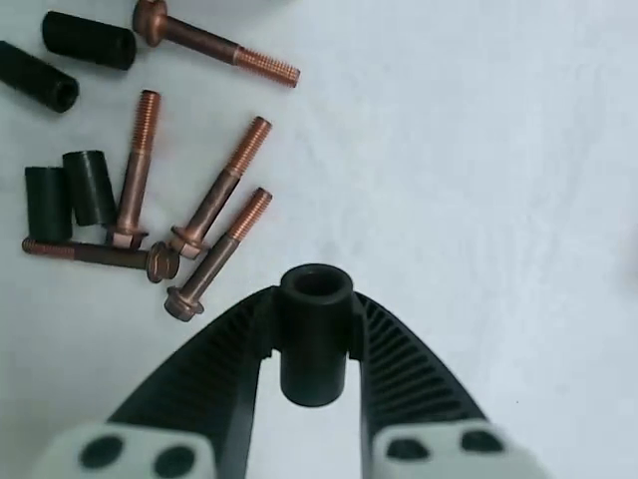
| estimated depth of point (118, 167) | 216 mm |
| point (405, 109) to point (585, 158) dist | 89 mm |
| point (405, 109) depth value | 211 mm |
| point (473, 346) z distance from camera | 229 mm |
